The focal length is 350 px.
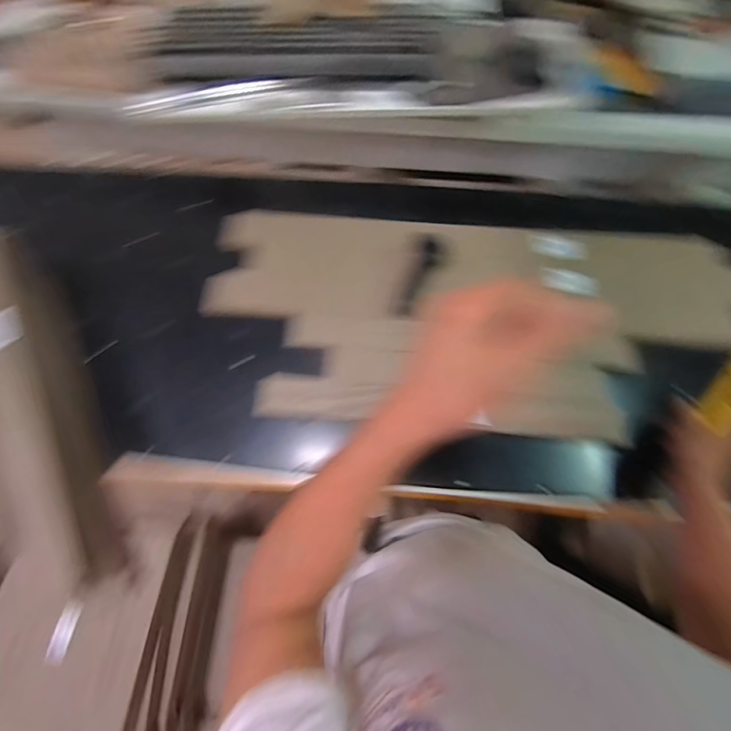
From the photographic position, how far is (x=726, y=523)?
16.68 inches

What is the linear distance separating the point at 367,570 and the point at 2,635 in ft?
2.92

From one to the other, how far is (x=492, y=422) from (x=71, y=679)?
1.04 m

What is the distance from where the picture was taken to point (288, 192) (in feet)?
2.46

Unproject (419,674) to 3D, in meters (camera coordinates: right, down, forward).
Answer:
(0.039, 0.220, 0.249)

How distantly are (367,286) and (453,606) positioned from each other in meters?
0.47

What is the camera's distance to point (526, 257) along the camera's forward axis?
63.6 cm

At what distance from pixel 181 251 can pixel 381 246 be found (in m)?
0.42

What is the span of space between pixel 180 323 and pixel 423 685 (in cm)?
57.5

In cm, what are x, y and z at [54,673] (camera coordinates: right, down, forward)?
(-66.3, 65.6, 74.8)

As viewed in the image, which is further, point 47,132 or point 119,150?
point 119,150

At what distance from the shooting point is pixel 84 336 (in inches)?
23.79

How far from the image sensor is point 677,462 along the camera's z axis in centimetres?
51.0

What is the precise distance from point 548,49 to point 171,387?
738mm

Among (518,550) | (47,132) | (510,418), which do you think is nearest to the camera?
(518,550)

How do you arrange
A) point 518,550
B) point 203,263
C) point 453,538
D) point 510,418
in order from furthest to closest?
point 203,263, point 510,418, point 453,538, point 518,550

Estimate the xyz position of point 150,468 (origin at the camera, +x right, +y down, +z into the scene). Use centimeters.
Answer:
(-32.8, 15.7, 53.4)

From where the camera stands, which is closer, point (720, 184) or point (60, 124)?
point (60, 124)

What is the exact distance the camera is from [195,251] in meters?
0.73

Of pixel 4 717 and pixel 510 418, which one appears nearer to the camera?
pixel 510 418

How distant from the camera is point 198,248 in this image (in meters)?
0.73

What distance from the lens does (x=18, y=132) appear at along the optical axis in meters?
0.81

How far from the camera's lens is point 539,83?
503 mm
